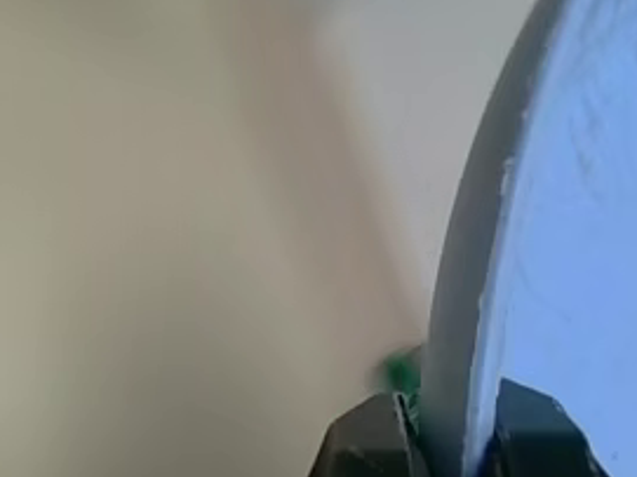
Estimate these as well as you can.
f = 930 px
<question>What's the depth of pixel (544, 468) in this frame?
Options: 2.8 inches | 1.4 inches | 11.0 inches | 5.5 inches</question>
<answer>2.8 inches</answer>
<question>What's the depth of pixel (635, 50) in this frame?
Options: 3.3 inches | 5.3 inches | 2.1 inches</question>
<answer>5.3 inches</answer>
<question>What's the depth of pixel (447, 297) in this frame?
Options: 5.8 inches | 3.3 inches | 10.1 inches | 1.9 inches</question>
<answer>3.3 inches</answer>
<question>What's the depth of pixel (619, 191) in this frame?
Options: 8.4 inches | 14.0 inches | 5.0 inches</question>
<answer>5.0 inches</answer>
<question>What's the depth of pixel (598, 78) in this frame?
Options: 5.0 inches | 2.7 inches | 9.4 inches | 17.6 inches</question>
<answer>5.0 inches</answer>
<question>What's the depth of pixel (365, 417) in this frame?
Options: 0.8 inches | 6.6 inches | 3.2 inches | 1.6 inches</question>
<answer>3.2 inches</answer>
